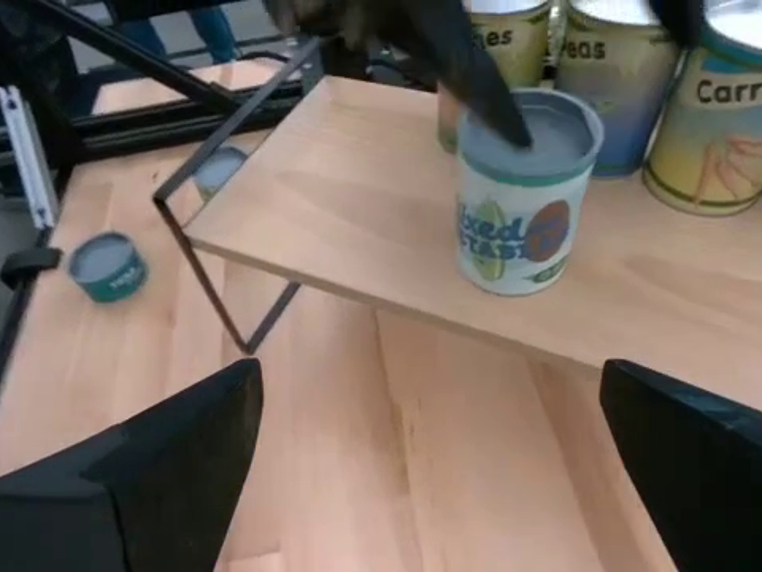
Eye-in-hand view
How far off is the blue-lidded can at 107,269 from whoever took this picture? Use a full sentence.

In camera coordinates, the blue-lidded can at 107,269 has a depth of 0.478m.

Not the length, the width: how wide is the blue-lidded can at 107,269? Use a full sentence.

Side to side, the width of the blue-lidded can at 107,269 is about 0.057m.

